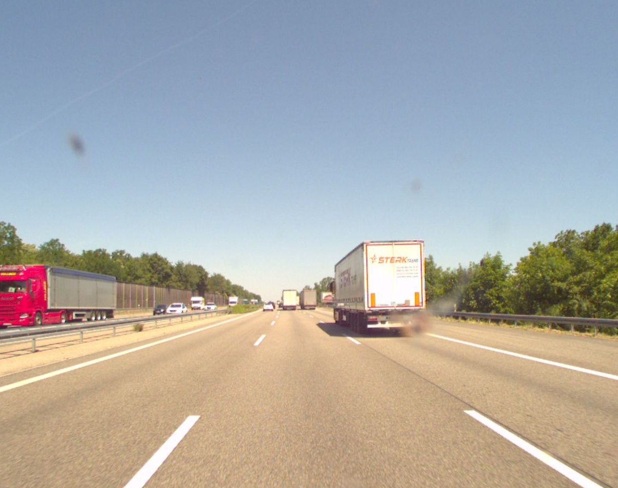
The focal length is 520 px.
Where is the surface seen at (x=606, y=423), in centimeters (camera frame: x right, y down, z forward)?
(358, 215, 629)

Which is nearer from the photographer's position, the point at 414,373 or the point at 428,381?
the point at 428,381

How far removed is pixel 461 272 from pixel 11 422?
45374 millimetres

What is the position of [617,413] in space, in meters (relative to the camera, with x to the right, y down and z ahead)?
(4.05, 2.22, 6.88)

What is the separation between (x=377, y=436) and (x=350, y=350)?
34.1 ft

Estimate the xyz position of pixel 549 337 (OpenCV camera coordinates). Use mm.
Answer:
(9610, 3794, 21220)

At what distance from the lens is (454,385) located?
9204 millimetres

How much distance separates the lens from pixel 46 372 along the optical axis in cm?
1114

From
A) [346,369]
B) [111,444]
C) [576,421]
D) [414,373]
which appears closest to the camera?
[111,444]

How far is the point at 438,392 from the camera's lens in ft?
27.6

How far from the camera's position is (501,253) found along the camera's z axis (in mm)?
45712

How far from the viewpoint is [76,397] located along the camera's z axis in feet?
27.3

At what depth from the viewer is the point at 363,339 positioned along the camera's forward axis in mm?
20502

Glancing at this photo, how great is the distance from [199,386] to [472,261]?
44325 mm

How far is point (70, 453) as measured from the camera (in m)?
5.08

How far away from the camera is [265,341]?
19.9 m

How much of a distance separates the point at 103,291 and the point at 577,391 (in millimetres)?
41383

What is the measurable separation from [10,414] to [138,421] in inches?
80.8

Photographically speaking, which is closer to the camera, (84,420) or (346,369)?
(84,420)

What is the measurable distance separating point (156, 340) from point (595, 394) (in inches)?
661

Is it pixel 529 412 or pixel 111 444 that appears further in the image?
pixel 529 412

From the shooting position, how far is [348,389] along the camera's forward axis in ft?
28.9

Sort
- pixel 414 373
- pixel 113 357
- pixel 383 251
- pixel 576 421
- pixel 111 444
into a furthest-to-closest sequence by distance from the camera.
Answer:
pixel 383 251 → pixel 113 357 → pixel 414 373 → pixel 576 421 → pixel 111 444
